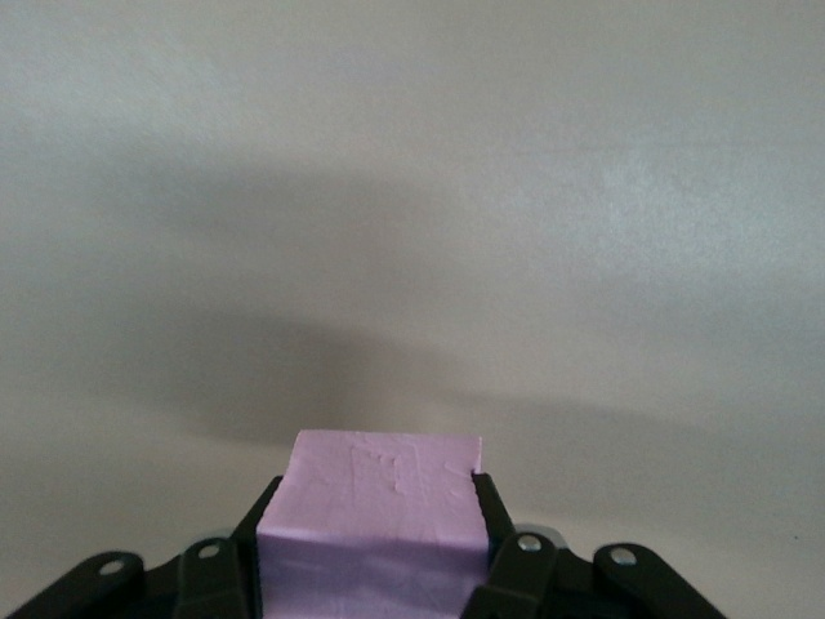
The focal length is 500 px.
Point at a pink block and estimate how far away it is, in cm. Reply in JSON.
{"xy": [370, 528], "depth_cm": 12.3}
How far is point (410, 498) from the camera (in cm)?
13.5
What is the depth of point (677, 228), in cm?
25.0
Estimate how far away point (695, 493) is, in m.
0.281
